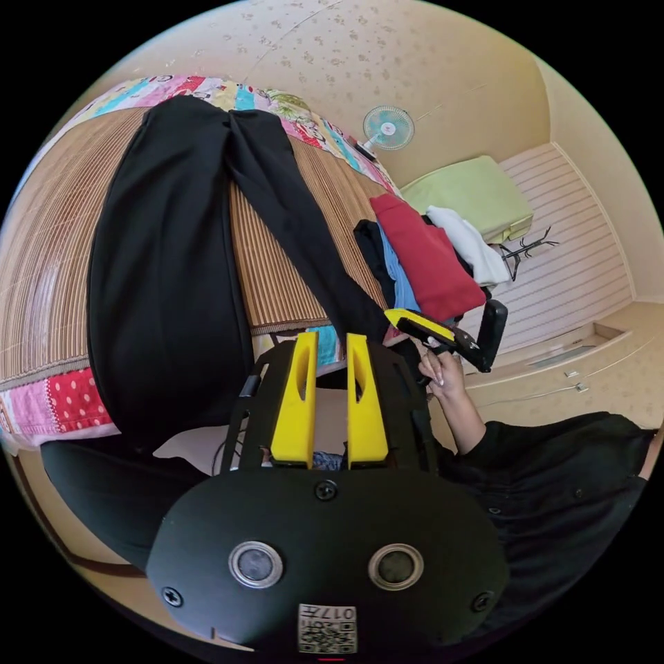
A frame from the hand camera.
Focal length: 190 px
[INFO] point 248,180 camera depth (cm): 31.2
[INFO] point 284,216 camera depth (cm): 35.9
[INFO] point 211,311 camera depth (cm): 23.1
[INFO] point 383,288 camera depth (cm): 57.2
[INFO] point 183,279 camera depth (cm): 21.1
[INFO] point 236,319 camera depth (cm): 24.8
